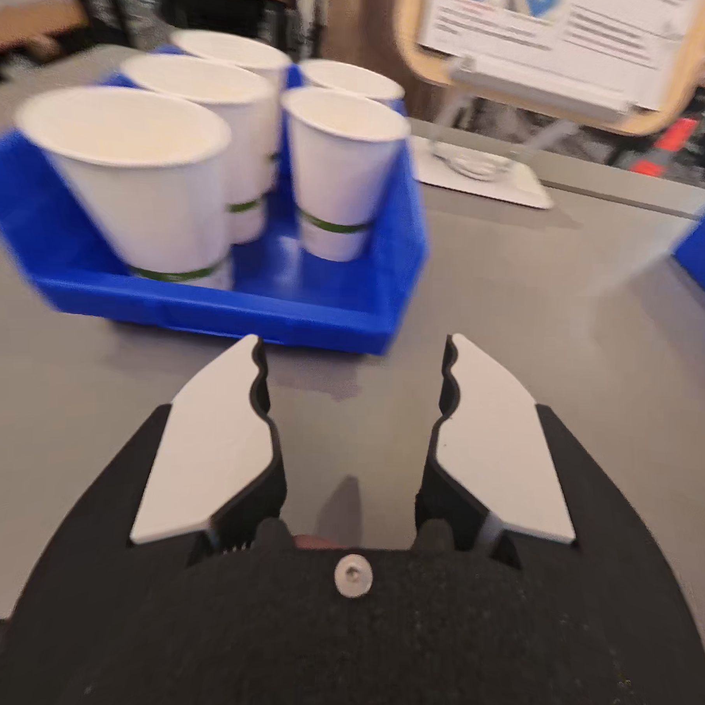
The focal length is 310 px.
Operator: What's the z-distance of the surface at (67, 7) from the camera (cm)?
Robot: 51.3 centimeters
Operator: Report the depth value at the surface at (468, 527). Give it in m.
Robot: 0.066 meters
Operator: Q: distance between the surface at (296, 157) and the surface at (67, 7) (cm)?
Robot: 62.8 centimeters
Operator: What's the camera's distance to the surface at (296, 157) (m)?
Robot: 0.242 meters
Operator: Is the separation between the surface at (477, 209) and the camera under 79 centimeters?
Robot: yes
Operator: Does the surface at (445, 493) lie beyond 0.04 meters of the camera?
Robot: yes
